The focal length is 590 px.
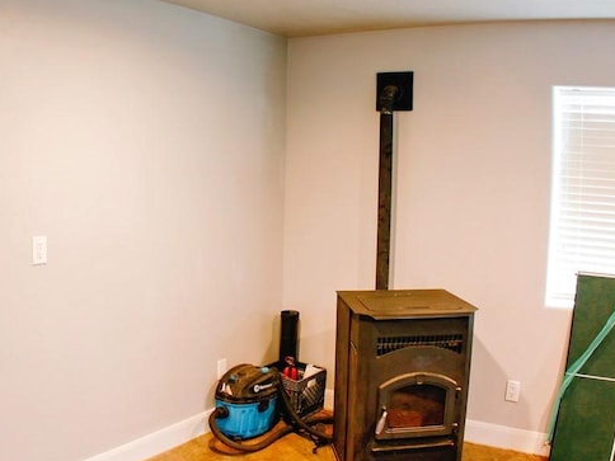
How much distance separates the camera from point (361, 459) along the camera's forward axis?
268cm

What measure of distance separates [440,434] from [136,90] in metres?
2.10

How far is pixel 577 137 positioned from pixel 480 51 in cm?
66

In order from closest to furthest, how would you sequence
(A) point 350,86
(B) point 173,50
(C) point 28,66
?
(C) point 28,66
(B) point 173,50
(A) point 350,86

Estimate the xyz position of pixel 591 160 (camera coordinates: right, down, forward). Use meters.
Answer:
(1.42, -0.35, 3.05)

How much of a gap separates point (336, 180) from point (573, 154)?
1.25 metres

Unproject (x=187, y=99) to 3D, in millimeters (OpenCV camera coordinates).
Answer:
(-603, -656, 2957)

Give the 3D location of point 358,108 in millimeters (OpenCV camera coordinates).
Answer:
(291, -694, 3394)

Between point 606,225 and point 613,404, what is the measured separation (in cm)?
87

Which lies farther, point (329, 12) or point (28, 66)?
point (329, 12)

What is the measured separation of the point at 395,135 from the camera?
10.9 feet

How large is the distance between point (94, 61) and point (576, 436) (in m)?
2.86

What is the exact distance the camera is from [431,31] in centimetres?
320

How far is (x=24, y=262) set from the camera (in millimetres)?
2365

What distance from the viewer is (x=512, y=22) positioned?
3.05 meters

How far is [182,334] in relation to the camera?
3045 millimetres

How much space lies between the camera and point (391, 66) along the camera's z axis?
330cm

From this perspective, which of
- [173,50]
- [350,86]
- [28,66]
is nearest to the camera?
[28,66]

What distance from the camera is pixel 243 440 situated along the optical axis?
3099mm

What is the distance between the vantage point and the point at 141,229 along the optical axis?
9.17 feet

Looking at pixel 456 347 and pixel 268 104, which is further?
pixel 268 104

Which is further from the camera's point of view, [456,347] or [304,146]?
[304,146]

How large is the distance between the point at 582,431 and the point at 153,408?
2.11m
